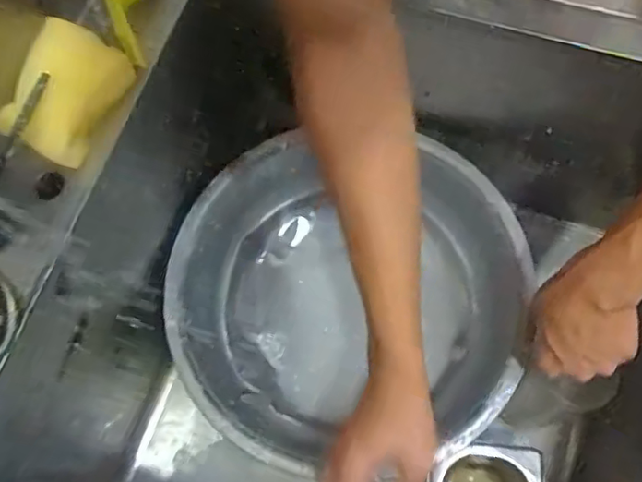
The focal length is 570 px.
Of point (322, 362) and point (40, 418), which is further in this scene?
point (322, 362)

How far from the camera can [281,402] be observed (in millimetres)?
680

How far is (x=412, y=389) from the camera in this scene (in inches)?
16.61

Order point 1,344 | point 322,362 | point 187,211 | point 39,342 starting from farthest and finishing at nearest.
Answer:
point 322,362 → point 187,211 → point 39,342 → point 1,344

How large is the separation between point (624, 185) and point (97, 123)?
0.530 meters

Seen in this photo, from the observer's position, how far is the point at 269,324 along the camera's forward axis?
714 millimetres

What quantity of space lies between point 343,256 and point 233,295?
151 mm

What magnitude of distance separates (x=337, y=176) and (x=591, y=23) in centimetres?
26.7

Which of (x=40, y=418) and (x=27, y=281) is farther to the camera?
(x=40, y=418)

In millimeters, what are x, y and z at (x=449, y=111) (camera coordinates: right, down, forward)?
(146, -145, 652)

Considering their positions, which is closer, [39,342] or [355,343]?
[39,342]

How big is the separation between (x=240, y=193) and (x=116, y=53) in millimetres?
224

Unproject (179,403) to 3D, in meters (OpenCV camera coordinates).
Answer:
(-0.173, 0.199, 0.683)

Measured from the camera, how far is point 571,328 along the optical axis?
0.445 metres

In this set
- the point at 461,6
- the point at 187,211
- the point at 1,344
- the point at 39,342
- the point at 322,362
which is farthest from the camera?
the point at 322,362

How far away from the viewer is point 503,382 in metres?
0.551

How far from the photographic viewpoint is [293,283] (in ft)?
2.399

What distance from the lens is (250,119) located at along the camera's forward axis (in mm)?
657

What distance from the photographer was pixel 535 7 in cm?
49.7

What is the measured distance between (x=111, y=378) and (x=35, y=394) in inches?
4.85

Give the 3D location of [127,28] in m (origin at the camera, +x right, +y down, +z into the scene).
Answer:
(-0.152, -0.166, 0.459)

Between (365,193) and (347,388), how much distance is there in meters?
0.350

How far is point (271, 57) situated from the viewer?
2.123ft
